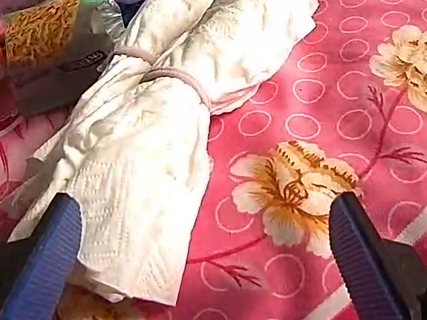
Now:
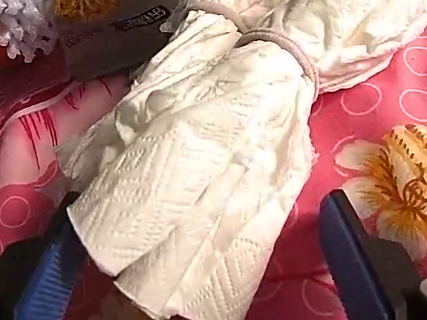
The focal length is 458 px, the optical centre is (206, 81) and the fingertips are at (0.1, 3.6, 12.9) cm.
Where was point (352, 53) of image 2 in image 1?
[234, 83]
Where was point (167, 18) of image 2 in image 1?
[103, 61]
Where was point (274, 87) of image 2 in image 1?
[184, 114]
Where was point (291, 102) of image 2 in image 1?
[194, 125]
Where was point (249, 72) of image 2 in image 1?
[166, 103]
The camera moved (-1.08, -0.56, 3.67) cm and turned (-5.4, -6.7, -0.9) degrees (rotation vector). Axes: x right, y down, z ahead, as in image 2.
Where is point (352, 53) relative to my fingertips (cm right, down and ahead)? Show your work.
Same point in image 1: (234, 83)
Lens distortion: too large to triangulate
Depth by eye ≈ 12.6 cm
Right of the camera ≈ 4.2 cm
Down from the camera ≈ -0.8 cm
Offset = (right, down, depth) - fingertips = (4.2, -0.8, 12.6) - (0.1, 3.6, 12.9) = (4.1, -4.4, -0.3) cm
Between the fingers? no
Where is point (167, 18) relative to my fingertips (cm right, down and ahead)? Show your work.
Same point in image 1: (103, 61)
Lens distortion: too large to triangulate
Depth by eye ≈ 17.5 cm
Right of the camera = (x - centre x) × depth / focal length = (167 - 206) × 17.5 / 458 = -1.5 cm
Down from the camera = (y - centre y) × depth / focal length = (18 - 81) × 17.5 / 458 = -2.4 cm
Offset = (right, down, depth) - fingertips = (-1.5, -2.4, 17.5) - (0.1, 3.6, 12.9) = (-1.6, -6.0, 4.6) cm
Between the fingers? no
